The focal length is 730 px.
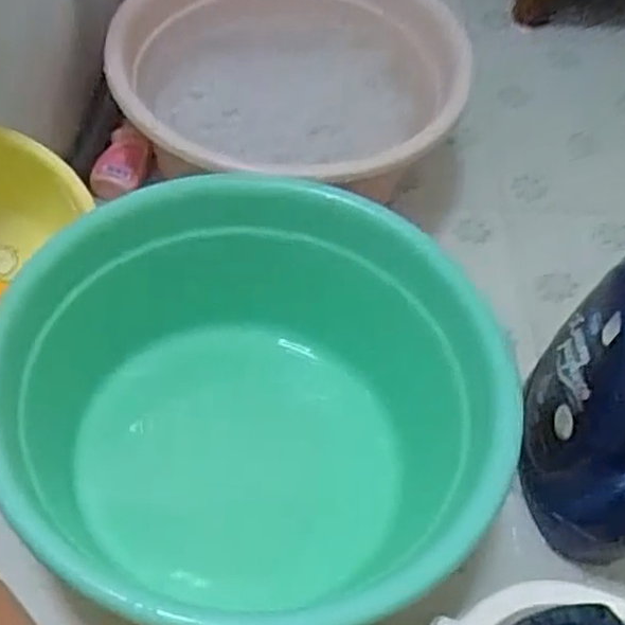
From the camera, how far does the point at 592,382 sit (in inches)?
22.45

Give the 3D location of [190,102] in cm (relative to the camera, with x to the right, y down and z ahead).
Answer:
(-13.1, -21.4, 79.5)

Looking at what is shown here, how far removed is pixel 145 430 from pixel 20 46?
18.58 inches

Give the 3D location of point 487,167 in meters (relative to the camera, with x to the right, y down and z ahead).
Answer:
(0.199, -0.162, 0.929)

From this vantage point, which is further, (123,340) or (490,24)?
(490,24)

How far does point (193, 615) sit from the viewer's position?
415 millimetres

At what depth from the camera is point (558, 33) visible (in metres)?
1.075

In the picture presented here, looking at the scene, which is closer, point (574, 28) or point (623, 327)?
point (623, 327)

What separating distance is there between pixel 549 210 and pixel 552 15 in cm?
35.3

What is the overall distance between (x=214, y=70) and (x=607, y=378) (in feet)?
1.590

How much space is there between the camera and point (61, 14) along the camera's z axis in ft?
2.894

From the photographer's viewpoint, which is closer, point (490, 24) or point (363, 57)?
point (363, 57)

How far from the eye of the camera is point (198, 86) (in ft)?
2.570

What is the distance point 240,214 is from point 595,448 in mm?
347

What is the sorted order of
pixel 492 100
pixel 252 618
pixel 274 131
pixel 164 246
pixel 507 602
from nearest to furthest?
pixel 252 618, pixel 507 602, pixel 164 246, pixel 274 131, pixel 492 100

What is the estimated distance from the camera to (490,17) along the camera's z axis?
112.4 centimetres

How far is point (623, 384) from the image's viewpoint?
549 millimetres

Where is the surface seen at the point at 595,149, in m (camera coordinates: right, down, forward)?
(0.325, -0.181, 0.949)

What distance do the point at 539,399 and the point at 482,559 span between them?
0.144m

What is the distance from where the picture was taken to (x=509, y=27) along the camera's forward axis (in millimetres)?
1093

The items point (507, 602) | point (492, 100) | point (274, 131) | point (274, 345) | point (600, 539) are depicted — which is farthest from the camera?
point (492, 100)

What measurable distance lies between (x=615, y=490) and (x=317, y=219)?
322 millimetres

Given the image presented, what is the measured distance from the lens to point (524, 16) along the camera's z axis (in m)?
1.128
